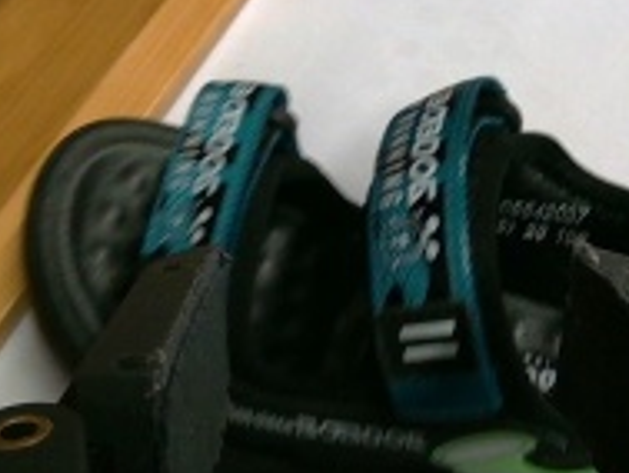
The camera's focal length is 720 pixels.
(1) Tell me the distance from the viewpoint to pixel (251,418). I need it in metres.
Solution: Somewhere near 0.151 metres.
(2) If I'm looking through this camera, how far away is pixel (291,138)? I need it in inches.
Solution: That's 6.5 inches.
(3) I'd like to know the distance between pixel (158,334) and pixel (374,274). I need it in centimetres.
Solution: Around 6.1 centimetres, point to point.
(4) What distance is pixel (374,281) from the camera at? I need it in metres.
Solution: Pixel (374,281) sits about 0.131 metres away.
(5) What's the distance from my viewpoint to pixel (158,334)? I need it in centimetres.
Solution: Its depth is about 7.8 centimetres.
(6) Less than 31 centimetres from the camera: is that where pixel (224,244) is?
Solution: Yes.
